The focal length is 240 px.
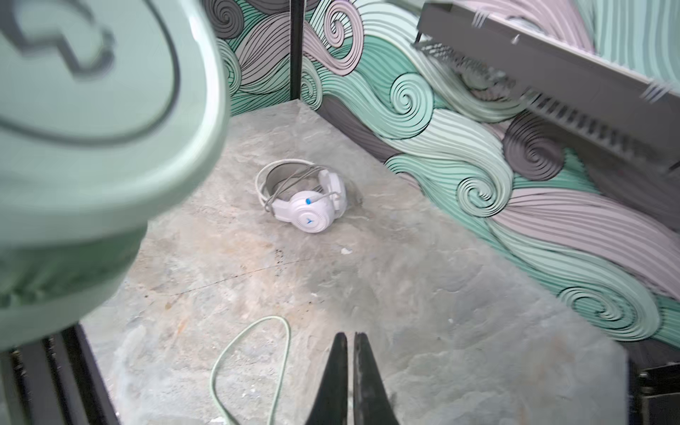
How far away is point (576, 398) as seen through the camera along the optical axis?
43.2 centimetres

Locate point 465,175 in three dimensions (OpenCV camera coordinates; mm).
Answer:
(301, -82, 624)

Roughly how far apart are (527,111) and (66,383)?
2.792 ft

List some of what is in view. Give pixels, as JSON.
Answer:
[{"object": "cable", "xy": [285, 353]}]

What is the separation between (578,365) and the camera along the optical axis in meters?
0.472

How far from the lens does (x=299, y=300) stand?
1.456ft

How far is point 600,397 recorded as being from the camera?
44.1cm

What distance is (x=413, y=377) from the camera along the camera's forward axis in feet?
1.317

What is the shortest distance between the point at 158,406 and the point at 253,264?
0.714ft

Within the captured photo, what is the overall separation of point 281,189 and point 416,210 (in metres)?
0.361

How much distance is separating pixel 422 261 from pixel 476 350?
0.185 metres

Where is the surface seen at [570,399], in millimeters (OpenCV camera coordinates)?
(396, 321, 429)

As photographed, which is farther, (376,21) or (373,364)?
(376,21)

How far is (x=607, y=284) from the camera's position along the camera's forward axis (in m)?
0.505

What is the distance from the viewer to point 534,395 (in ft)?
1.380

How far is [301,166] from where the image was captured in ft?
2.057

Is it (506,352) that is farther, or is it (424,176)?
(424,176)

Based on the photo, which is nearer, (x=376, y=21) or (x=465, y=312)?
(x=465, y=312)
